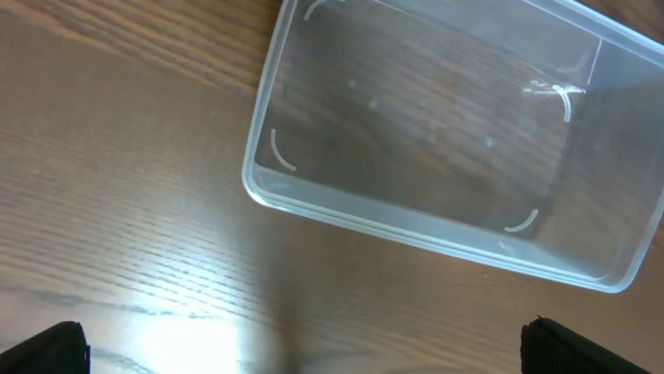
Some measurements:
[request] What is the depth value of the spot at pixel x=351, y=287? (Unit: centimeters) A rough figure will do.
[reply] Approximately 38 cm.
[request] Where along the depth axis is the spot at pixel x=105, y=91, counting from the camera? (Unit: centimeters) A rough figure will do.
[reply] Approximately 31 cm.
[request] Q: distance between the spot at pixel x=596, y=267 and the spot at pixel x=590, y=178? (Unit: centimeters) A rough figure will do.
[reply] Approximately 9 cm.
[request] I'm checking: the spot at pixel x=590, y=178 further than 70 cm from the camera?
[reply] Nope.
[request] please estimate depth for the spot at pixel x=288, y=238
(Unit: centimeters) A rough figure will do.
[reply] Approximately 36 cm.
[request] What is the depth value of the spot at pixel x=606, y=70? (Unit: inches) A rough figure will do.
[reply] Approximately 16 in.
